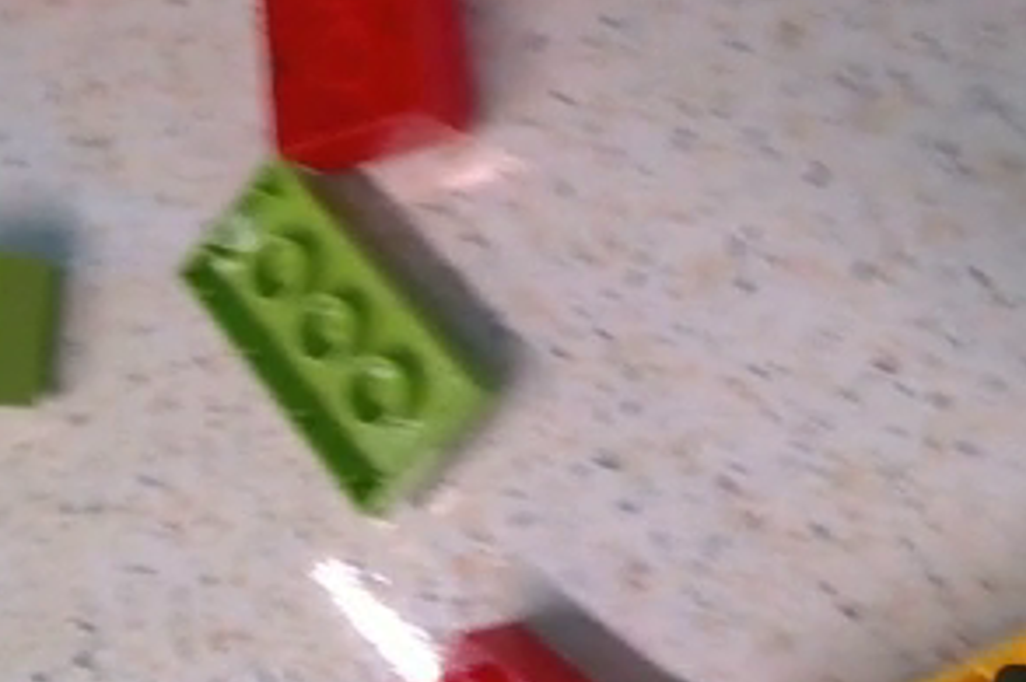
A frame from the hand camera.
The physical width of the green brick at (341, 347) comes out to 3.0 cm.
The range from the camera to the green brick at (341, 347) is 24.7 cm.
